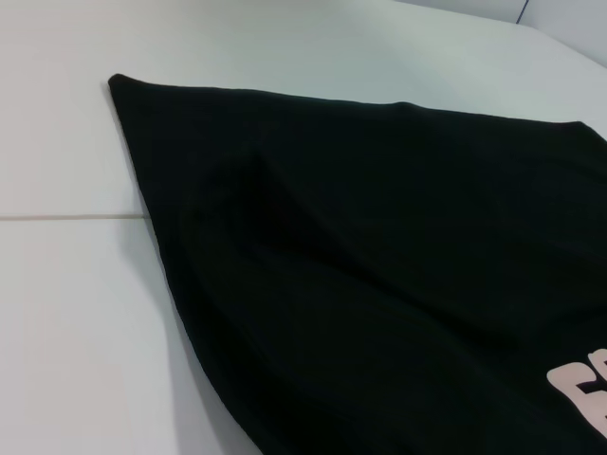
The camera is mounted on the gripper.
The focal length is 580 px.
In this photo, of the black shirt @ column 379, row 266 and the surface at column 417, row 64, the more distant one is the surface at column 417, row 64.
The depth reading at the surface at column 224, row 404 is 24.2 cm.
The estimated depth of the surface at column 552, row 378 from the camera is 29.8 cm.
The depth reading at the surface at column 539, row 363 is 30.7 cm.
